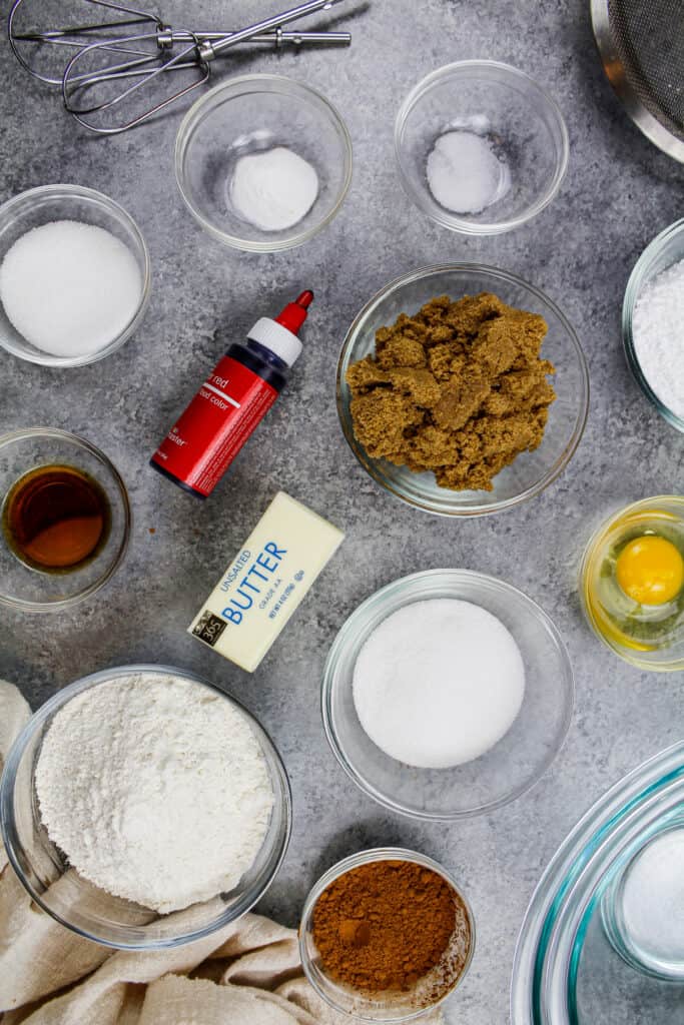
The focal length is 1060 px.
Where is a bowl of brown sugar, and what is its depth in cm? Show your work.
Position in the image: (463, 388)
Edges: (367, 304), (559, 472)
Size in pixels = sqrt((559 - 367)^2 + (472 - 304)^2) = 255 px
True size ≈ 12.0 cm
Depth = focal length * true size / size in pixels = 1060 * 12.0 / 255 = 49.9 cm
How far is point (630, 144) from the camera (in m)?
0.54
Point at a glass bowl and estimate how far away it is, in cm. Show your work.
Position in the image: (553, 349)
Edges: (410, 273), (532, 495)
Size in pixels = sqrt((532 - 410)^2 + (495 - 273)^2) = 253 px
True size ≈ 12.6 cm
Depth = focal length * true size / size in pixels = 1060 * 12.6 / 253 = 52.8 cm
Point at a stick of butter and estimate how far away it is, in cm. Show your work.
Position in the image: (266, 582)
Edges: (219, 653), (311, 514)
Size in pixels = sqrt((311 - 219)^2 + (653 - 514)^2) = 167 px
True size ≈ 8.1 cm
Depth = focal length * true size / size in pixels = 1060 * 8.1 / 167 = 51.4 cm
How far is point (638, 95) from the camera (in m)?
0.53
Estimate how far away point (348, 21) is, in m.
0.53
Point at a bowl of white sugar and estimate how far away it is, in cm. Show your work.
Position in the image: (447, 694)
Edges: (343, 768), (550, 621)
Size in pixels = sqrt((550 - 343)^2 + (768 - 621)^2) = 254 px
True size ≈ 12.7 cm
Depth = focal length * true size / size in pixels = 1060 * 12.7 / 254 = 53.0 cm
